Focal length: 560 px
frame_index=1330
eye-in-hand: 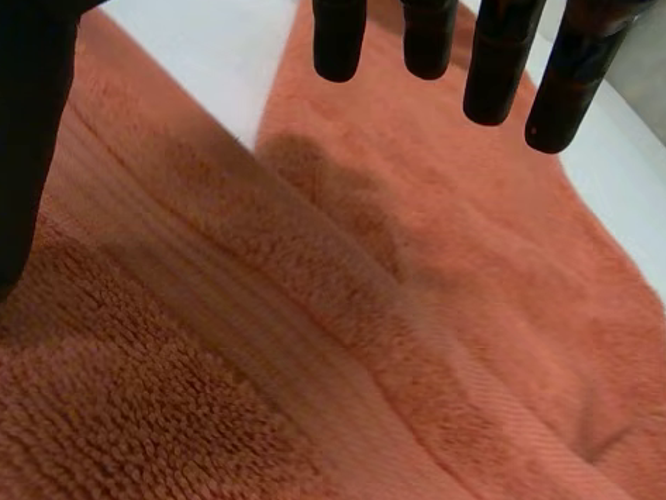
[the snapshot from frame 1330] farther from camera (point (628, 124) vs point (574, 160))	Point (628, 124).
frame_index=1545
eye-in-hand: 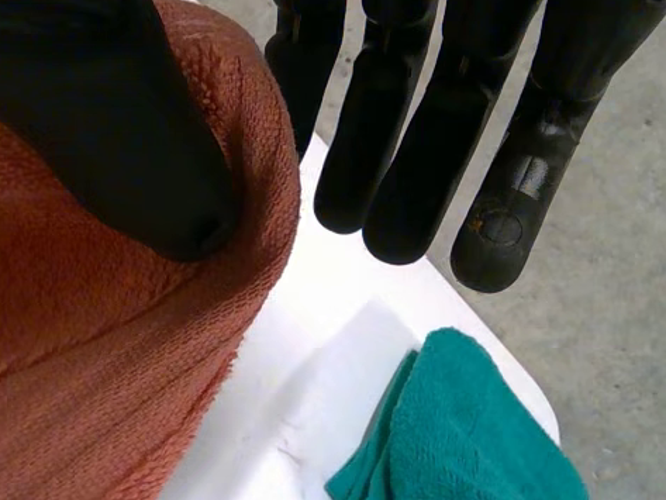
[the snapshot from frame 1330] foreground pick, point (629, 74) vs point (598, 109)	Point (598, 109).
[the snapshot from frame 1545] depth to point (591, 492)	65cm.
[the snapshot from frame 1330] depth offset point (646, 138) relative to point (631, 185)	22cm.
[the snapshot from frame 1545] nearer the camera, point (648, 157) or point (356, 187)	Point (356, 187).
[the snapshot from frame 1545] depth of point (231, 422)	26cm.
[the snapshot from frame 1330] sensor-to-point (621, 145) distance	62cm.
